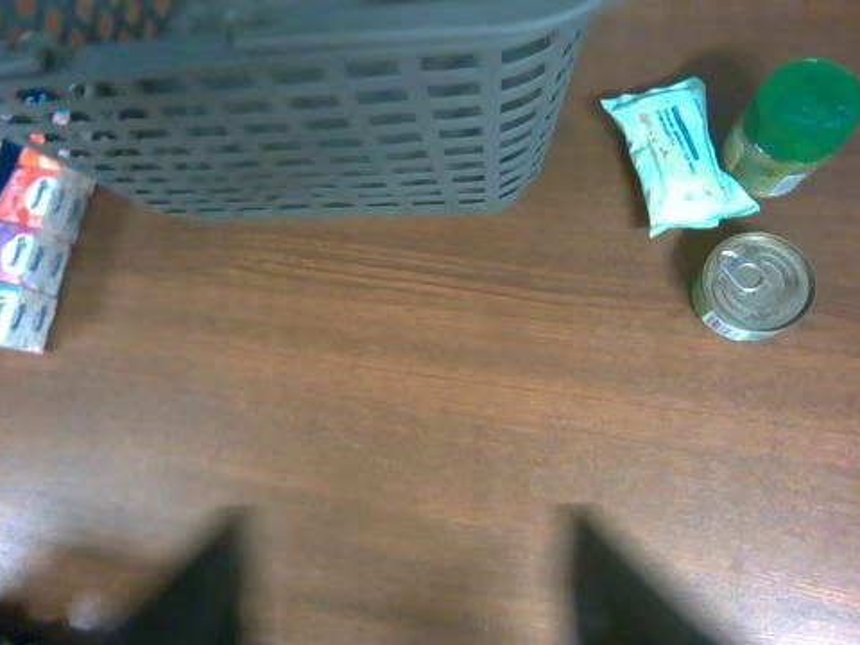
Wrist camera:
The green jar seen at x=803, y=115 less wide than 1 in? no
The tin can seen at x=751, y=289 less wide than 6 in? yes
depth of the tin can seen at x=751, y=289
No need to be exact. 16 in
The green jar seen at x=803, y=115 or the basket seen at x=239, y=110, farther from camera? the green jar
